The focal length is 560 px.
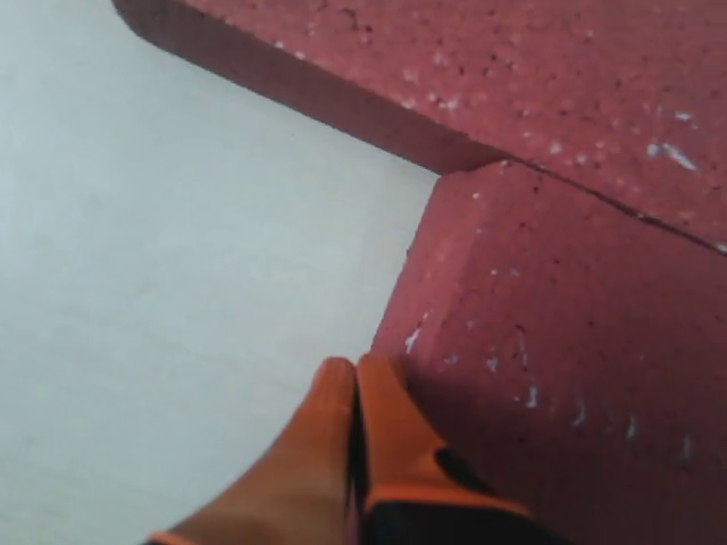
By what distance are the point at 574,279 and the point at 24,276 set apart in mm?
139

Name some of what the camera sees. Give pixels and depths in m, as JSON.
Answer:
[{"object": "back brick", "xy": [511, 80], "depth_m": 0.119}]

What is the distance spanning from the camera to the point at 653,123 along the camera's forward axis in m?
0.125

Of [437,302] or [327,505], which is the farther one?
[437,302]

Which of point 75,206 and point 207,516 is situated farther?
point 75,206

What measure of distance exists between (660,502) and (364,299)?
0.087m

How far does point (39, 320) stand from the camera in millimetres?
152

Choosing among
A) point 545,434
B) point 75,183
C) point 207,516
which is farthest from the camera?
point 75,183

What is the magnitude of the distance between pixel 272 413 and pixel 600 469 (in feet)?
0.290

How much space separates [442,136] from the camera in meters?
0.127

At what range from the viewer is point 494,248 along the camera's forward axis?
11.8cm

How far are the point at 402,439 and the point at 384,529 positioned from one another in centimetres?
2.2

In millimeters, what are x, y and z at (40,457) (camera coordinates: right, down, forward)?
(-87, 57, 154)

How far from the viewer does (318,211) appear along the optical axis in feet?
0.533

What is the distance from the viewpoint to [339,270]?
0.539 ft

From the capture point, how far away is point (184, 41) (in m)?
0.137

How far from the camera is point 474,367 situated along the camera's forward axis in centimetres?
11.6

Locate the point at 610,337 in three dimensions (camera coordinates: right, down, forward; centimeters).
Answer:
(5.3, 1.9, 12.0)
